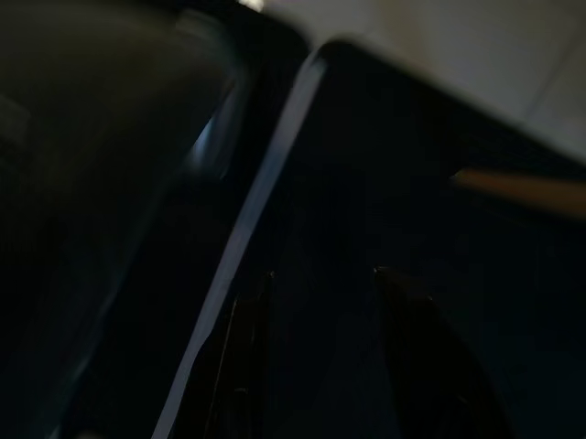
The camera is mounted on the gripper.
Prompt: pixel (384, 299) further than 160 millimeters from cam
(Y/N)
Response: N

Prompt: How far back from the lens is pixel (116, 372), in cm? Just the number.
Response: 63.0

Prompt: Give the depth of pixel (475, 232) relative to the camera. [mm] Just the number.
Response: 712

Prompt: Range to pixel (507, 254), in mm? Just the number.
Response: 727

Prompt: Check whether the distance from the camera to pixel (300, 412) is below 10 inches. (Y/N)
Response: N

